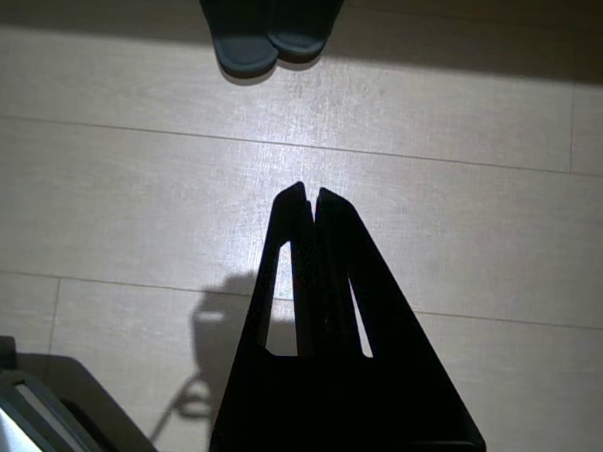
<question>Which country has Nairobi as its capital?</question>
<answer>Kenya</answer>
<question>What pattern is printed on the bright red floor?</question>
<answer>The floor isn't bright red; it is a pale greyish beige with thin seam lines.</answer>
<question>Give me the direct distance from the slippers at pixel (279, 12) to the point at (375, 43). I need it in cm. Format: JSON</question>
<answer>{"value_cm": 13.2}</answer>
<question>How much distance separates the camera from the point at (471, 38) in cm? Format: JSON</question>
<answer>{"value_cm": 66.8}</answer>
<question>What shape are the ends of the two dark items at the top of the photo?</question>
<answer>Their ends are rounded.</answer>
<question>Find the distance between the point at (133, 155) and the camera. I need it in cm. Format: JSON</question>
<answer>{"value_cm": 62.2}</answer>
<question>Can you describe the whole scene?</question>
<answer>A black gripper with two slotted, tapering fingers points across a pale floor with thin seams. Two dark items with rounded ends lie side by side at the top, and part of a greyish slatted object shows at the bottom left. Shadows fall along the top and beside the gripper.</answer>
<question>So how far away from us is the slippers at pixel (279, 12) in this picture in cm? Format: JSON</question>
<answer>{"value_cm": 62.1}</answer>
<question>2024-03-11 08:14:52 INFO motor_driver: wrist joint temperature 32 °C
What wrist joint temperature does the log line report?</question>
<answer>The log line reports a wrist joint temperature of 32 °C.</answer>
